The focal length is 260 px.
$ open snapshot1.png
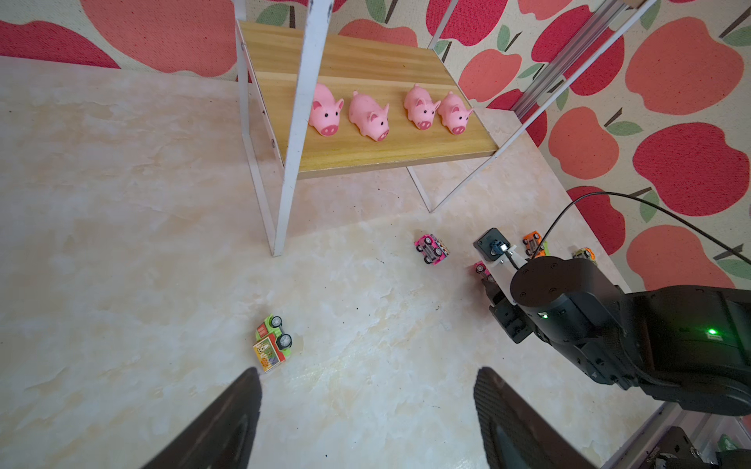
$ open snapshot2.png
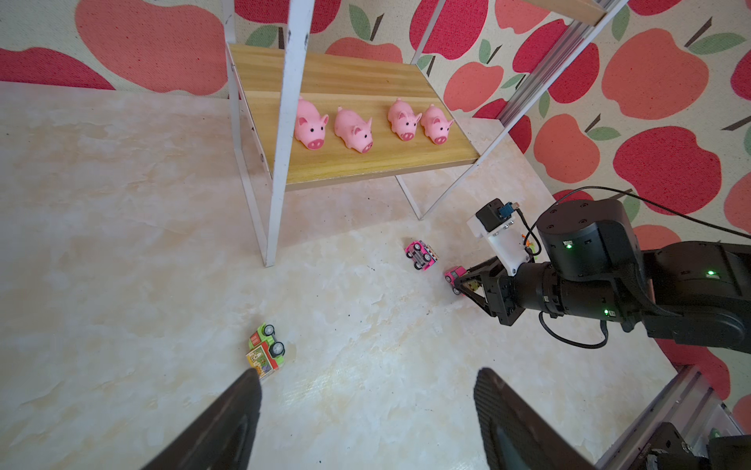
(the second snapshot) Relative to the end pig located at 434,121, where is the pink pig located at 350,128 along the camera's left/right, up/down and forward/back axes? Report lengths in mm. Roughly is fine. 103 mm to the left, 30 mm down and 61 mm back
